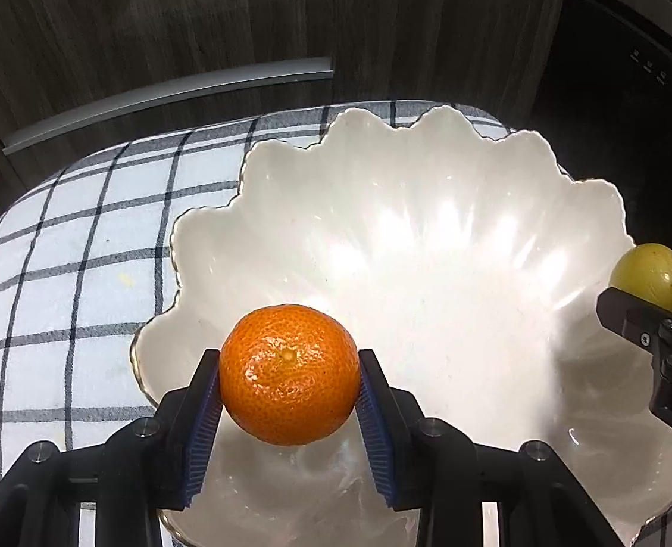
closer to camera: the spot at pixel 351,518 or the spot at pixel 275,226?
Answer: spot at pixel 351,518
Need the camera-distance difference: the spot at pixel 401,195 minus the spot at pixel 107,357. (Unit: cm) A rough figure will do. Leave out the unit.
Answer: 5
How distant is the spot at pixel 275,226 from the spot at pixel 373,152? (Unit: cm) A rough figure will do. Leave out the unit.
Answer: 8
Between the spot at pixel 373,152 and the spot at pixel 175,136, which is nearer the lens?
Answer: spot at pixel 373,152
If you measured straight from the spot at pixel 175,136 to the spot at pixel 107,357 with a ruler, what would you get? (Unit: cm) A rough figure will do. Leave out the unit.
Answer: 21
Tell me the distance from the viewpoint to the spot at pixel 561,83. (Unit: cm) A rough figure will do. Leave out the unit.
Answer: 50
